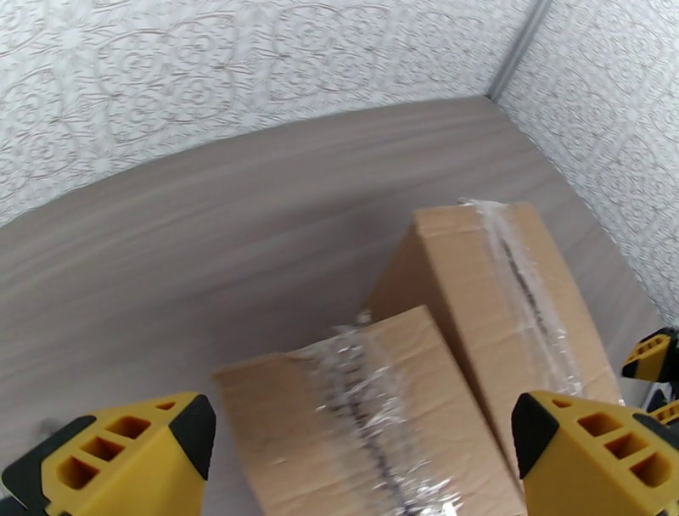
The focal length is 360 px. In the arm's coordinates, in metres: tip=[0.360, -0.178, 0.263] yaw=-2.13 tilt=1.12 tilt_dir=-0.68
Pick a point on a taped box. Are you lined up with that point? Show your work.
Taped box: at (361, 422)
Where the gripper would land if it went straight down: (322, 442)
Gap right in the image ≈ 0.021 m
Gap up in the image ≈ 0.012 m
Image right, in the arm's axes = (cos(yaw), sin(yaw)) = (cos(-2.13), sin(-2.13)) = (-0.531, -0.848)
Image up, in the arm's axes = (-sin(yaw), cos(yaw)) = (0.848, -0.531)
Move = gap right × image right + gap up × image up = 0.021 × (-0.531, -0.848) + 0.012 × (0.848, -0.531) = (-0.001, -0.024) m
New position = tip + move = (0.360, -0.178) + (-0.001, -0.024) = (0.359, -0.202) m
Distance to move = √((-0.001)² + (-0.024)²) = 0.024 m
Lined up (within 0.02 m)? 0.024 ≥ 0.02, so no
